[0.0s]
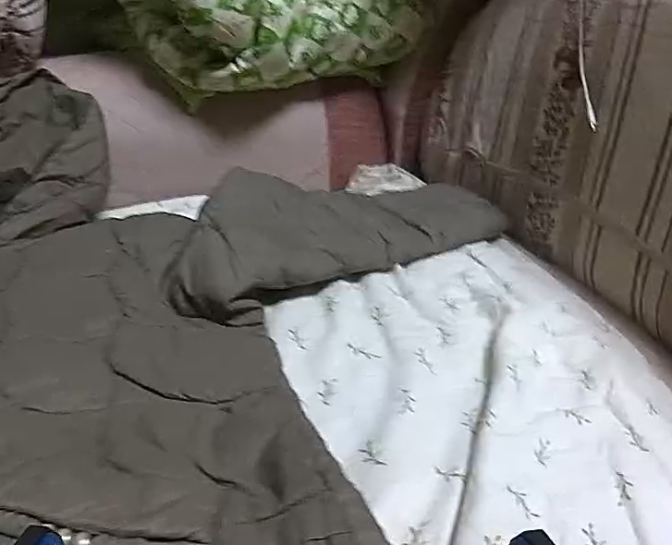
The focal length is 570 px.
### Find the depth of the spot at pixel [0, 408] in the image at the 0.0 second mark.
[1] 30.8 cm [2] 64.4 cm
[1] 30.8 cm

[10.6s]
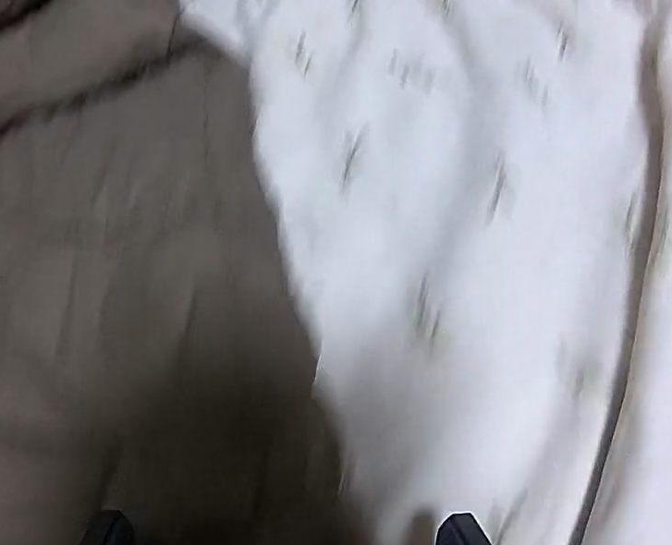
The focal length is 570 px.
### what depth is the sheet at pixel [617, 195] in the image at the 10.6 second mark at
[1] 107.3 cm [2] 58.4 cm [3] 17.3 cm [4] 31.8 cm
[3] 17.3 cm

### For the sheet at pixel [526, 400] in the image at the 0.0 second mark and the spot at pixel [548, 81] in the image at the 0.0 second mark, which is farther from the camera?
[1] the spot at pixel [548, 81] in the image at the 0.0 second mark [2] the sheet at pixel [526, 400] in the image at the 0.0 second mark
[1] the spot at pixel [548, 81] in the image at the 0.0 second mark

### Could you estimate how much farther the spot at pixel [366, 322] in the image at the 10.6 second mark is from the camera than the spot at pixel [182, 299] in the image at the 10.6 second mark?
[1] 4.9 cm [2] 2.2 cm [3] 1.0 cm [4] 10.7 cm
[2] 2.2 cm

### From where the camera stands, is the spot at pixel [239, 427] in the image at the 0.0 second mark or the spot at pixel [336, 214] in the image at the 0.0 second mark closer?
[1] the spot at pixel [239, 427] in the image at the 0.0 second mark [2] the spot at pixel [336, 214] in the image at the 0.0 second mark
[1] the spot at pixel [239, 427] in the image at the 0.0 second mark

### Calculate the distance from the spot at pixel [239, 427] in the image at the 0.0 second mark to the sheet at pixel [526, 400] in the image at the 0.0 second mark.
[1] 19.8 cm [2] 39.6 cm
[1] 19.8 cm

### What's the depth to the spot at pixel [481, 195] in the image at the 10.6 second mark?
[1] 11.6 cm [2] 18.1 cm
[2] 18.1 cm

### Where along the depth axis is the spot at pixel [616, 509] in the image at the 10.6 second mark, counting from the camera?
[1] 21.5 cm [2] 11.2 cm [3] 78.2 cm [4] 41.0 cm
[2] 11.2 cm

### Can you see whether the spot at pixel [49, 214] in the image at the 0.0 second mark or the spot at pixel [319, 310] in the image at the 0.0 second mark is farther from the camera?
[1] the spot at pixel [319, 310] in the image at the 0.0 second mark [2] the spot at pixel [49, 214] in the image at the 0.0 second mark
[2] the spot at pixel [49, 214] in the image at the 0.0 second mark

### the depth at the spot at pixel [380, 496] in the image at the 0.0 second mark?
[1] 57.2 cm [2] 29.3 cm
[2] 29.3 cm

